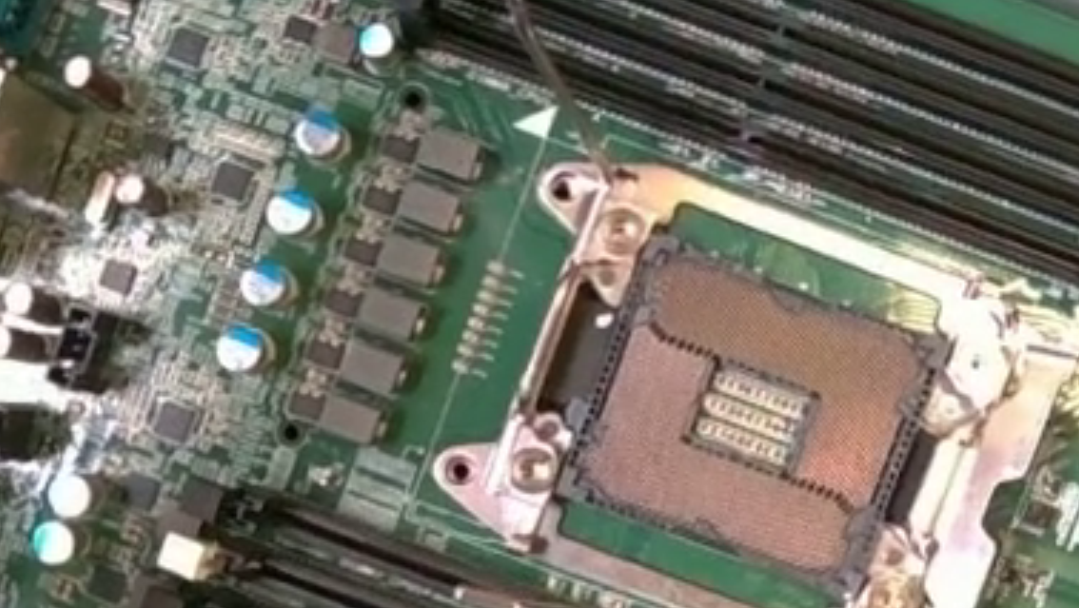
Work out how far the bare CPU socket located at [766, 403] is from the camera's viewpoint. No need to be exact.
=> 21 centimetres
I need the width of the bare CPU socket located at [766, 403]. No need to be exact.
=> 6 centimetres
